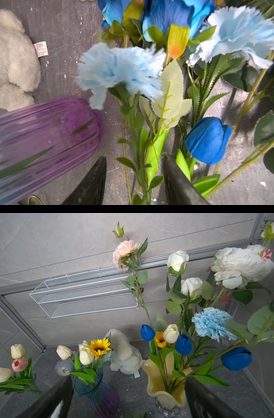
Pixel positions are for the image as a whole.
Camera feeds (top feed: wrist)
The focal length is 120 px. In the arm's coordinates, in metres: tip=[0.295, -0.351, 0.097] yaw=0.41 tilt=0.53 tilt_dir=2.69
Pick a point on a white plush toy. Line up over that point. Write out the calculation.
White plush toy: at (1, 62)
Where the gripper would land: (150, 137)
Offset right in the image ≈ -0.238 m
Offset up in the image ≈ 0.098 m
Image right, in the arm's axes = (cos(yaw), sin(yaw)) = (cos(0.41), sin(0.41)) = (0.917, 0.399)
Image up, in the arm's axes = (-sin(yaw), cos(yaw)) = (-0.399, 0.917)
Move = offset right × image right + offset up × image up = -0.238 × (0.917, 0.399) + 0.098 × (-0.399, 0.917) = (-0.257, -0.005) m
Target = tip + move = (0.295, -0.351) + (-0.257, -0.005) = (0.038, -0.356) m
Distance to move = √((-0.257)² + (-0.005)²) = 0.257 m
Lined up to begin with (within 0.02 m)? 0.257 ≥ 0.02, so no
